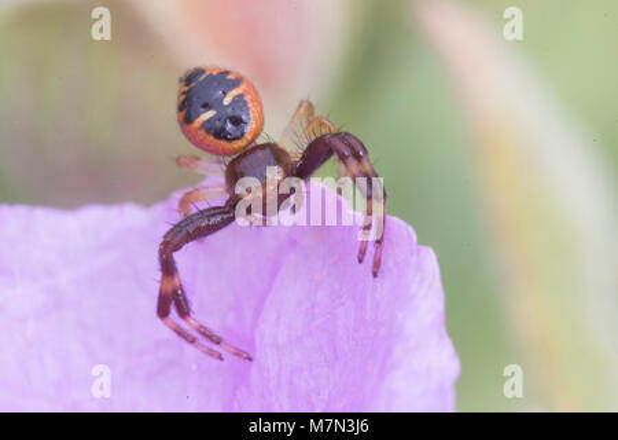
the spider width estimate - 0.01 m
